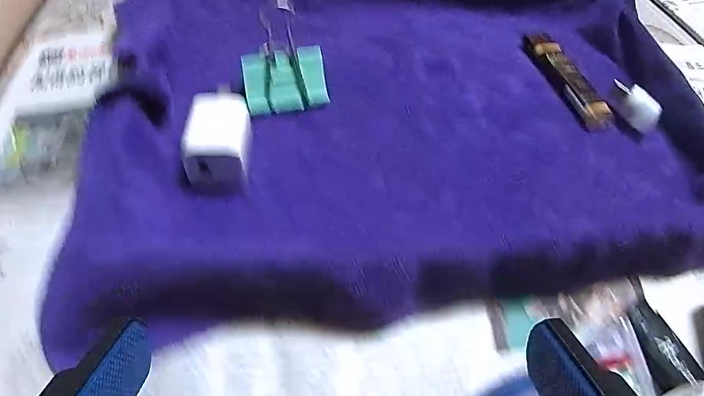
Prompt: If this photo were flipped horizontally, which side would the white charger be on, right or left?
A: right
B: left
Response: A

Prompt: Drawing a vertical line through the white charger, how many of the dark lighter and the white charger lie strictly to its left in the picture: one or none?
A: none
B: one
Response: A

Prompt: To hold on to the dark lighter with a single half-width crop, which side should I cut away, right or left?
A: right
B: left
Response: B

